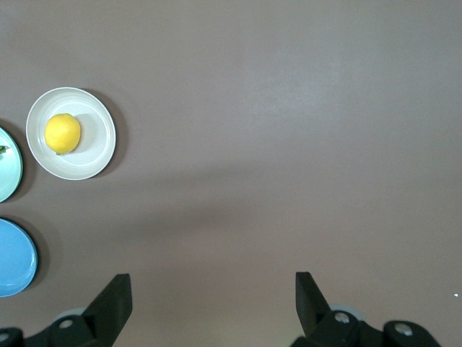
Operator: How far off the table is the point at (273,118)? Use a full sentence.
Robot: The point at (273,118) is 0mm above the table.
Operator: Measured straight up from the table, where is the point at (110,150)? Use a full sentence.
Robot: The point at (110,150) is 22mm above the table.
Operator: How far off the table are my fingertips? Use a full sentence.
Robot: The fingertips are 453mm off the table.
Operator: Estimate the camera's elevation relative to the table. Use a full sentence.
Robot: The lens's height over the table is 604mm.
